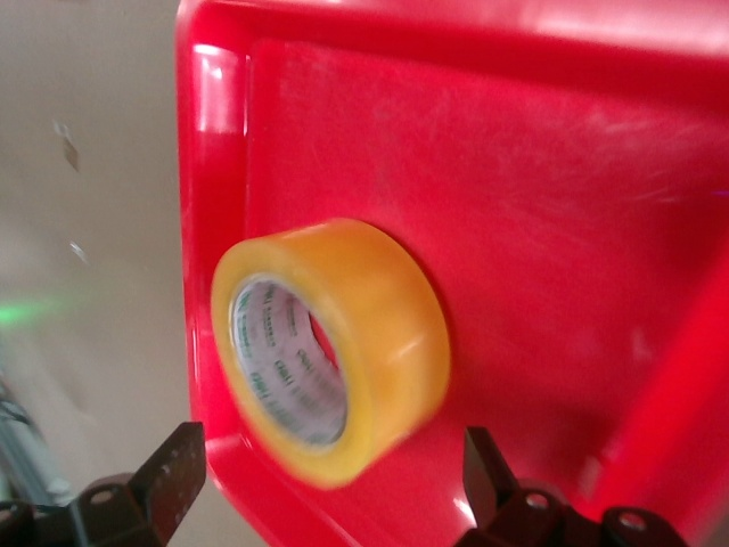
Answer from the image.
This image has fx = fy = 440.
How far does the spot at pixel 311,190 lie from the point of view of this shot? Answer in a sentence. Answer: The range from the camera to the spot at pixel 311,190 is 22.5 centimeters.
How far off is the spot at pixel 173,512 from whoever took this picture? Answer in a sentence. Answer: From where the picture was taken, the spot at pixel 173,512 is about 12.6 centimeters away.
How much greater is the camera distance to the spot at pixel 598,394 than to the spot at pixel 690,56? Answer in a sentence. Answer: Seen from the camera, the spot at pixel 598,394 lies further off than the spot at pixel 690,56 by about 5.4 centimeters.
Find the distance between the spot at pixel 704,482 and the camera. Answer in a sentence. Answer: Relative to the camera, the spot at pixel 704,482 sits at a depth of 14.1 centimeters.
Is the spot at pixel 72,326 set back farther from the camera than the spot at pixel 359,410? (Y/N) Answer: Y
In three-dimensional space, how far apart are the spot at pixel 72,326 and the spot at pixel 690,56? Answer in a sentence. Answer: A string stretched from the spot at pixel 72,326 to the spot at pixel 690,56 would measure 66.4 centimeters.
